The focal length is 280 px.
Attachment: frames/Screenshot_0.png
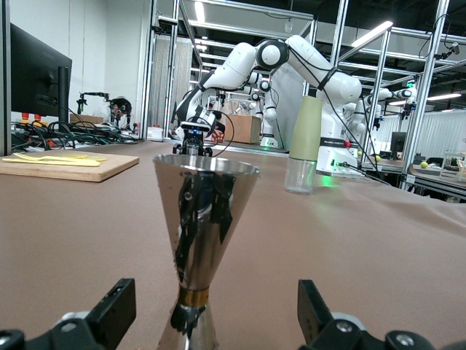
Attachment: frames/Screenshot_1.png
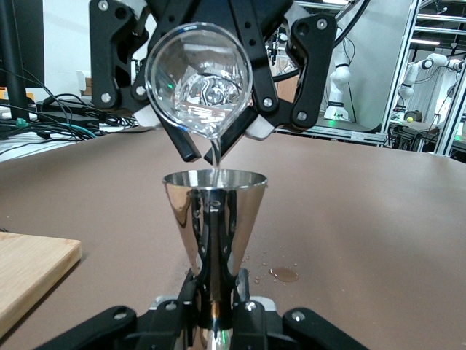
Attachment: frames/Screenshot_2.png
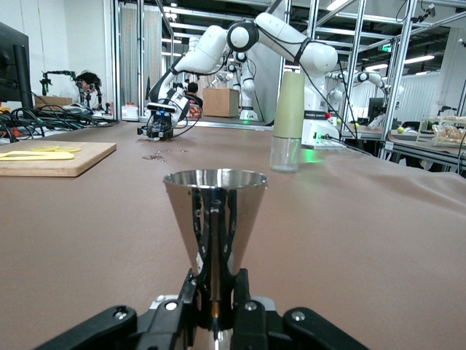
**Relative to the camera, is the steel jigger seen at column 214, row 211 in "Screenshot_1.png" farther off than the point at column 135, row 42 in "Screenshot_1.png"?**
nope

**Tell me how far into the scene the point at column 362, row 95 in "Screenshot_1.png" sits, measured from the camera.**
The depth of the point at column 362, row 95 in "Screenshot_1.png" is 228.1 cm.

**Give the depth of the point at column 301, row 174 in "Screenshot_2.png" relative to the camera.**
The z-distance from the camera to the point at column 301, row 174 in "Screenshot_2.png" is 67.7 cm.

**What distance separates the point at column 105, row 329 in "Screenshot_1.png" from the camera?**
In camera coordinates, the point at column 105, row 329 in "Screenshot_1.png" has a depth of 10.1 cm.

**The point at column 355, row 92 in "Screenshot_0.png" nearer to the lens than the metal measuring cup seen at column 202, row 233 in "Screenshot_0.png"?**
nope

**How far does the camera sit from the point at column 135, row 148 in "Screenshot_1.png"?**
In camera coordinates, the point at column 135, row 148 in "Screenshot_1.png" has a depth of 72.0 cm.

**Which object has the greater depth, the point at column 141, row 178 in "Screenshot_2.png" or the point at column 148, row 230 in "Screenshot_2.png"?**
When the point at column 141, row 178 in "Screenshot_2.png" and the point at column 148, row 230 in "Screenshot_2.png" are compared by camera distance, the farther is the point at column 141, row 178 in "Screenshot_2.png".

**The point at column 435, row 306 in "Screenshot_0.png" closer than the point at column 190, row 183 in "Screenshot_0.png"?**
nope

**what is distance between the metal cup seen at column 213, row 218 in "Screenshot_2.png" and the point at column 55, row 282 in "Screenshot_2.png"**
The straight-line distance between the metal cup seen at column 213, row 218 in "Screenshot_2.png" and the point at column 55, row 282 in "Screenshot_2.png" is 19.0 cm.

